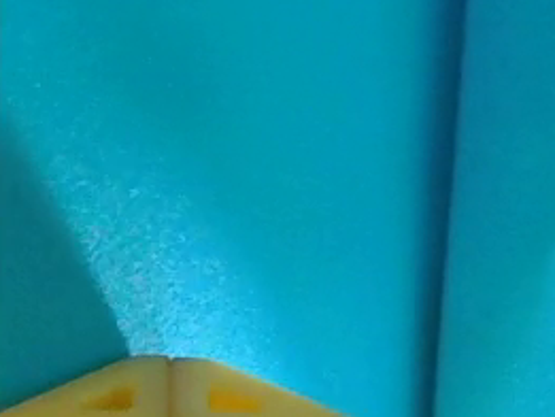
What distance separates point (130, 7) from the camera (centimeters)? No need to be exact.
7 cm
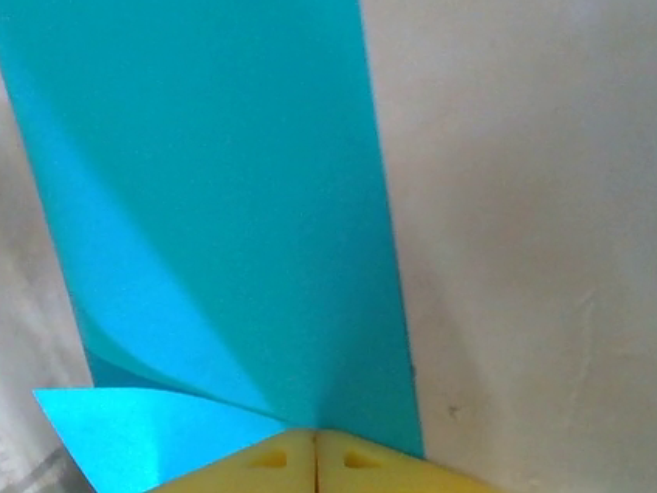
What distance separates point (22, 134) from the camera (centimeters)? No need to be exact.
14 cm
